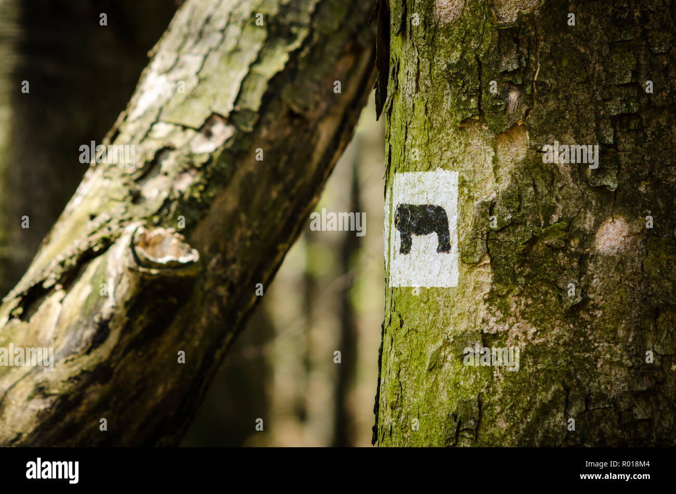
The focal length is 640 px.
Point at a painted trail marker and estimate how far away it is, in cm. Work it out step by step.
Position in the image: (423, 229)
Edges: (420, 285), (425, 172)
Apparent size = sqrt((425 - 420)**2 + (285 - 172)**2) = 113 px
Actual size ~ 13.5 cm
Depth = focal length * actual size / apparent size = 640 * 13.5 / 113 = 76.5 cm
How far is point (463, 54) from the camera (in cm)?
73.5
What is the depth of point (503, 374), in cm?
70.0
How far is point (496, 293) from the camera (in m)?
0.71
